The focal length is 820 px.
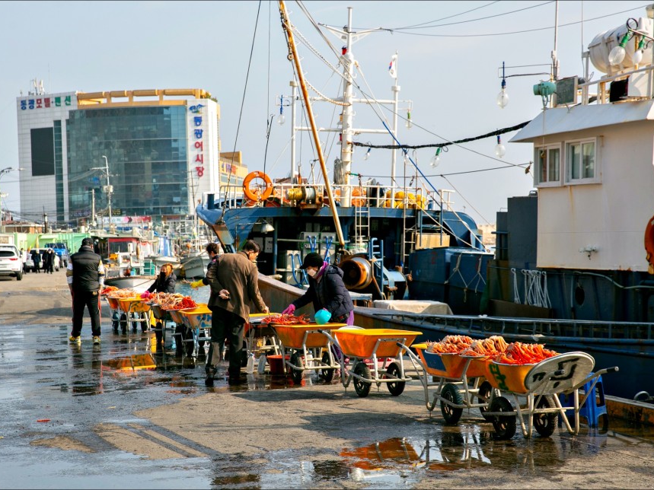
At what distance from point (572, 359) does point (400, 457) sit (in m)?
1.74

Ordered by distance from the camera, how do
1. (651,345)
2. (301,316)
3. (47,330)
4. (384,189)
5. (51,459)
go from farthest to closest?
(384,189) > (47,330) > (301,316) > (651,345) > (51,459)

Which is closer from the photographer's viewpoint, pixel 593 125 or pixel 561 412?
pixel 561 412

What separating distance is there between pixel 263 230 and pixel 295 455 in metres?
19.3

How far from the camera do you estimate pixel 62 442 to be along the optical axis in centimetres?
707

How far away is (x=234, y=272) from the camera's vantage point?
1084 cm

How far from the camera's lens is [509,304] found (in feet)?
48.1

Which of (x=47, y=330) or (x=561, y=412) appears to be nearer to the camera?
(x=561, y=412)

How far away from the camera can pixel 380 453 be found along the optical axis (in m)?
6.75

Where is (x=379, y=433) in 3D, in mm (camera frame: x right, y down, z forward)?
(480, 1724, 7537)

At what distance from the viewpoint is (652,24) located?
1176cm

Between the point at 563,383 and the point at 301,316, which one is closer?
the point at 563,383

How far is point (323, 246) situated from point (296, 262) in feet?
3.51

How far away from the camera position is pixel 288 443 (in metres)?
7.07

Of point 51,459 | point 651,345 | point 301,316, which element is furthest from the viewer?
point 301,316

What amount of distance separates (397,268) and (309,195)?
14.6 ft

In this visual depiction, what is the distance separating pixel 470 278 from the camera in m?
18.5

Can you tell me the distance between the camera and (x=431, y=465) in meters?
6.35

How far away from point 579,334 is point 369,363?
3275 mm

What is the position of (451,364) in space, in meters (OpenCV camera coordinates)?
(1.19, 1.15, 7.91)

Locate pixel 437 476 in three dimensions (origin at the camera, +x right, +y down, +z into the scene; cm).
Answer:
(80, 169, 602)

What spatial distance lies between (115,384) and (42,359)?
133 inches

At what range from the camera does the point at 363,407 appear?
899 cm
